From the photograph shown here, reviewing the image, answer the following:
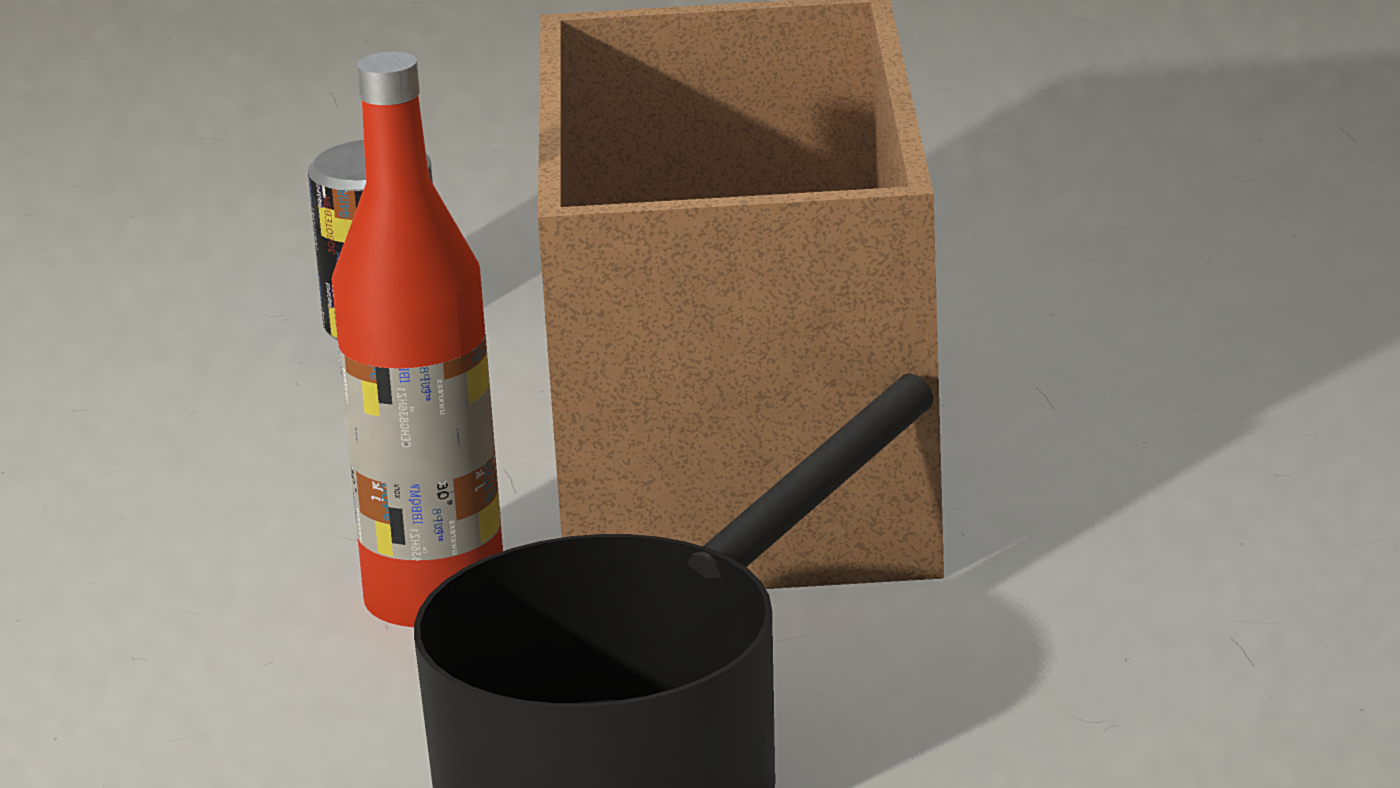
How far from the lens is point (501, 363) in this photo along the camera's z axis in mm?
2354

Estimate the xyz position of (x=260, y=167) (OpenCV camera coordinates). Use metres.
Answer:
(-0.297, -0.153, 2.658)

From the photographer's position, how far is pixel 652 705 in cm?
179.3

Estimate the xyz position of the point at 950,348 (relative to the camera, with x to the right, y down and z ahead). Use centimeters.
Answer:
(14.9, -2.7, 234.1)

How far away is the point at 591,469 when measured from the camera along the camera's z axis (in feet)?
6.716

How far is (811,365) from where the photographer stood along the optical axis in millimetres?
2025

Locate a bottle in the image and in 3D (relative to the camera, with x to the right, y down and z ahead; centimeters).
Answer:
(412, 364), at (-14.6, -1.5, 199.6)

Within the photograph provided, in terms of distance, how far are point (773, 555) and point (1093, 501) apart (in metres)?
0.196

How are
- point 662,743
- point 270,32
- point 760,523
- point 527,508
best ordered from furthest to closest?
point 270,32 > point 527,508 > point 760,523 > point 662,743

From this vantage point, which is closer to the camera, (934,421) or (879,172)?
(934,421)

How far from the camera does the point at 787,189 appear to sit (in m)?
2.295

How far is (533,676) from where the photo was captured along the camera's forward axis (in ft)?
6.429

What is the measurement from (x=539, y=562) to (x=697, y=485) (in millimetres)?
143

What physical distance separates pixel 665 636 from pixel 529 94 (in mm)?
875

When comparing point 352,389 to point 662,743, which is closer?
point 662,743

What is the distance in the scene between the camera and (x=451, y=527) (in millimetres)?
2039

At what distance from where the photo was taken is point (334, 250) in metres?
2.358

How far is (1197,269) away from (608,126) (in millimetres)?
398
